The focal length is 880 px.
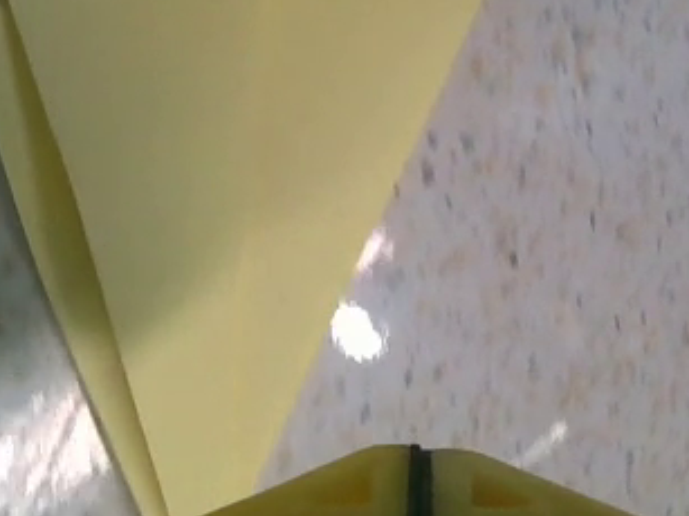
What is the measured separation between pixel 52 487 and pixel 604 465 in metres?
0.118

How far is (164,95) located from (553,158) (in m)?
0.078

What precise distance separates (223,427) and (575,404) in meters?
0.080

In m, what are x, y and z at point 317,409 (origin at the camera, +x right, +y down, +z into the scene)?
(-0.004, 0.024, 0.146)

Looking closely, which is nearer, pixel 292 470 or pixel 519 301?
pixel 292 470

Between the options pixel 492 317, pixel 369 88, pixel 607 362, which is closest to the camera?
pixel 369 88

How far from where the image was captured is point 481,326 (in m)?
0.163

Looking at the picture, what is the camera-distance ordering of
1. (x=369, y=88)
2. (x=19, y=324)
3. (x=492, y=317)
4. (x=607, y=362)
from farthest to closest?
1. (x=607, y=362)
2. (x=492, y=317)
3. (x=369, y=88)
4. (x=19, y=324)

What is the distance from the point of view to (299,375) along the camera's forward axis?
0.143m

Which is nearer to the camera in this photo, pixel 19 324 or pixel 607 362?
pixel 19 324

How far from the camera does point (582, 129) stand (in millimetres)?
167

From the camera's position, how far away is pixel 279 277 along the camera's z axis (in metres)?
0.137

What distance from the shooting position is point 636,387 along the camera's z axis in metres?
0.192

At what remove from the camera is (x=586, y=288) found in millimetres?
177

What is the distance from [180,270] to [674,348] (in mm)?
122

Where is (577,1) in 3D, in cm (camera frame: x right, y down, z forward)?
(4.4, -4.9, 16.0)

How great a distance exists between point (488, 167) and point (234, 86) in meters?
0.052

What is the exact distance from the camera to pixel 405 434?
0.158 m

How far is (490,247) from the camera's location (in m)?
0.160

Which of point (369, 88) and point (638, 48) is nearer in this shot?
point (369, 88)

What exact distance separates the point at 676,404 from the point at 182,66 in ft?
0.464

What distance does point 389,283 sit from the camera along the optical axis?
0.149m

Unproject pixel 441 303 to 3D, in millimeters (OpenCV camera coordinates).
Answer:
(17, 8, 156)
